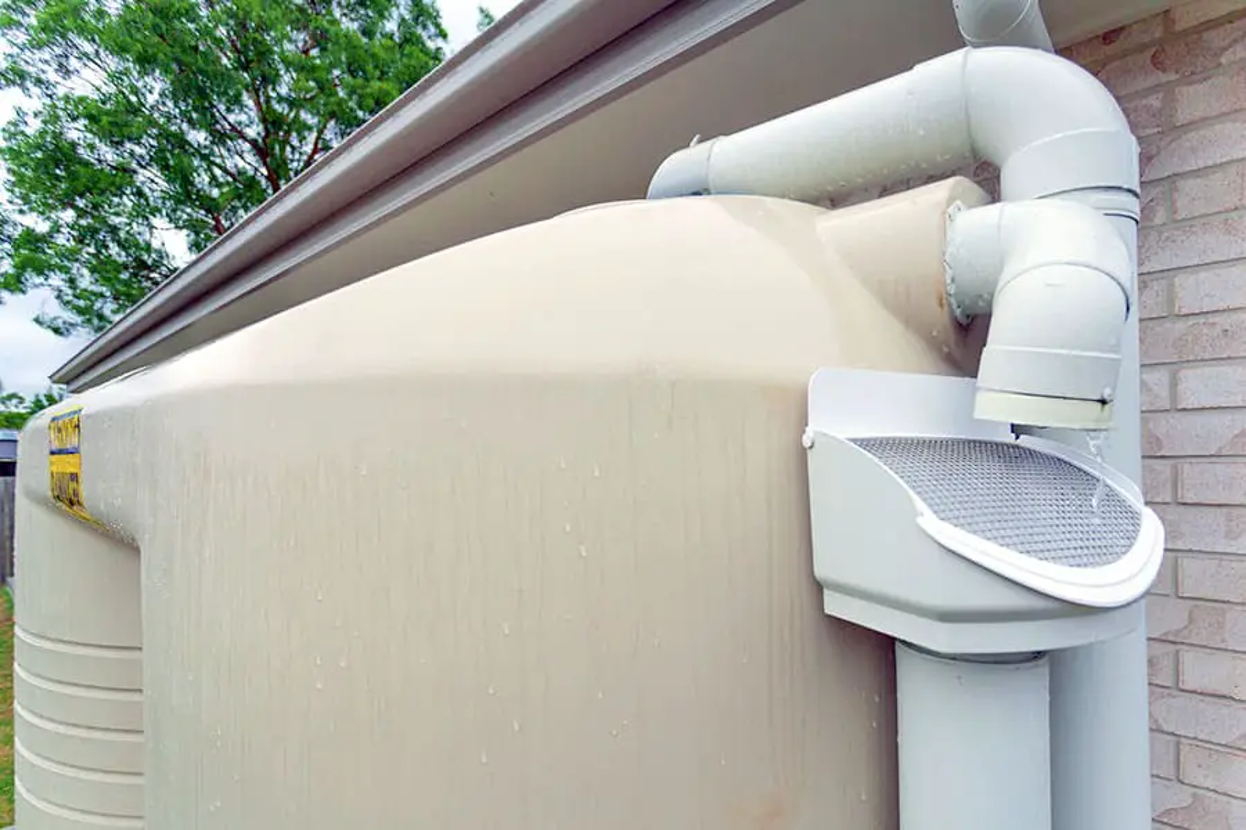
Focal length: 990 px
the white pvc pipe seen at column 928, row 134 distance from viewpoint: 757 mm
the white plastic filter housing seen at column 965, row 515 depth from viewpoint: 603 mm
closest between the spot at column 1184, row 118 and the white mesh grate seen at column 1014, row 498: the white mesh grate seen at column 1014, row 498
camera-to-pvc elbow joint seen at column 1044, row 309 distance: 624 mm
depth of the spot at column 618, row 240: 738 mm
depth at the spot at column 755, row 231: 761 mm
depth reading for the spot at column 1245, row 383: 862 mm
